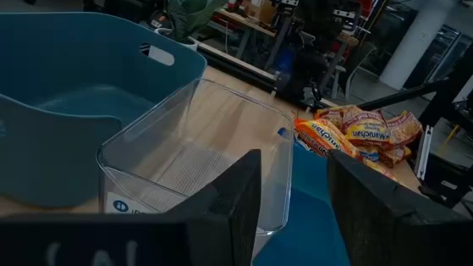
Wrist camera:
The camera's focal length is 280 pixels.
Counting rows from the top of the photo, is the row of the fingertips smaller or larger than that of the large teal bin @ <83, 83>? larger
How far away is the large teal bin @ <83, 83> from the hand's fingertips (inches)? roughly 17 inches
